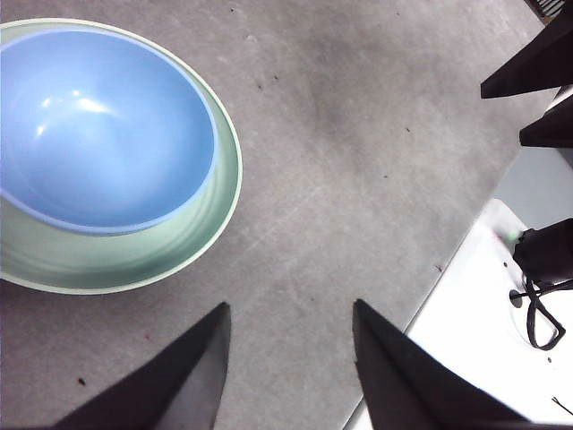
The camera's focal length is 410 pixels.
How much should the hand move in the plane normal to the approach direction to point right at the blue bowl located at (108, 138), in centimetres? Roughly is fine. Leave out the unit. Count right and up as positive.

[-13, 2]

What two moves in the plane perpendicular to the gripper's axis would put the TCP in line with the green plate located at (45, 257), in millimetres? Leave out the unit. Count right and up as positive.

[-141, -32]

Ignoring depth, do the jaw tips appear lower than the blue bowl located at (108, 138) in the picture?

yes

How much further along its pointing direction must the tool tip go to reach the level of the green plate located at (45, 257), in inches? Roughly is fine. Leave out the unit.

4

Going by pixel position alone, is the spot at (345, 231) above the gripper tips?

yes

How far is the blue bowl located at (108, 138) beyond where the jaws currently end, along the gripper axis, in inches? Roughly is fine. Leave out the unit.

7

